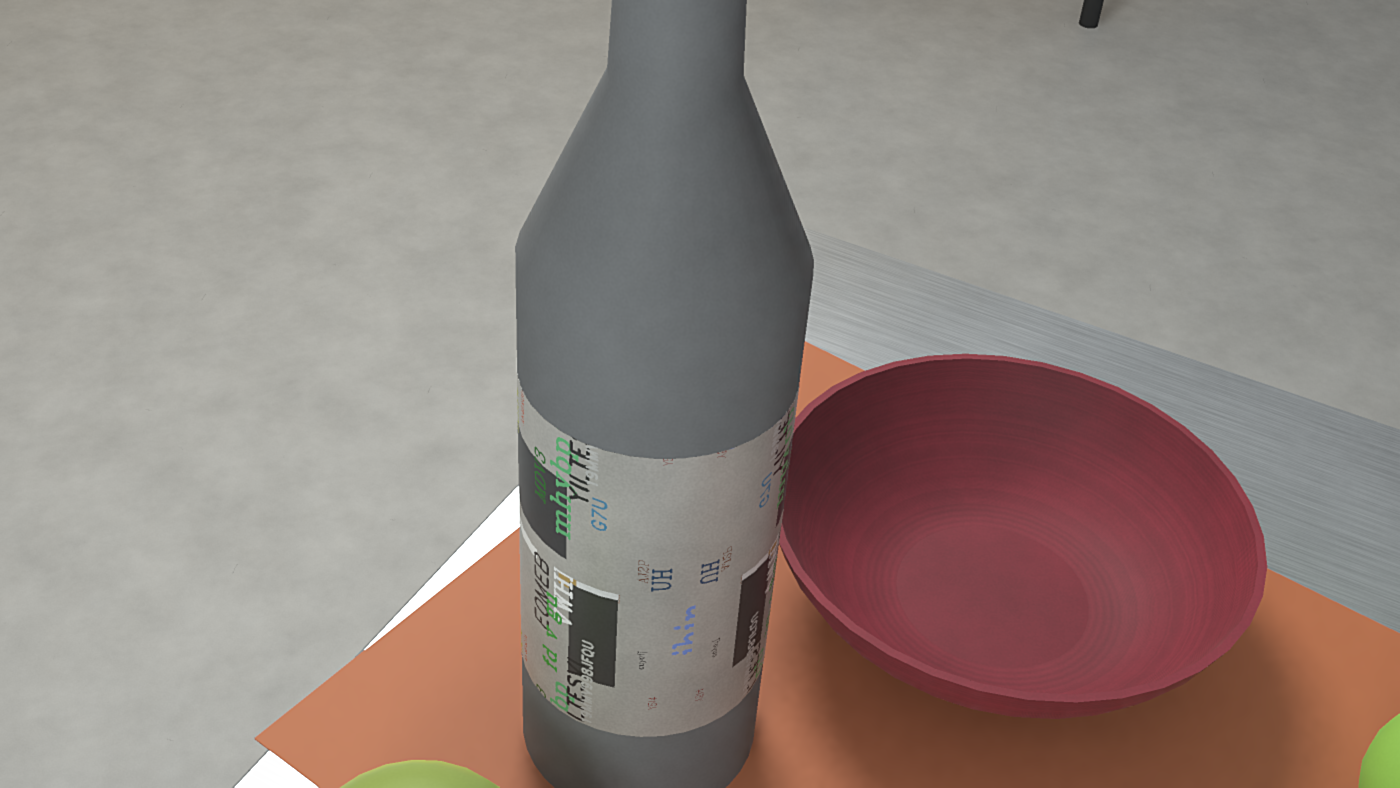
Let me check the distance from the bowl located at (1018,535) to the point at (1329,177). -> 63.8 inches
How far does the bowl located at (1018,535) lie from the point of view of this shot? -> 23.5 inches
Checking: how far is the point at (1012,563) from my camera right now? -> 23.1 inches
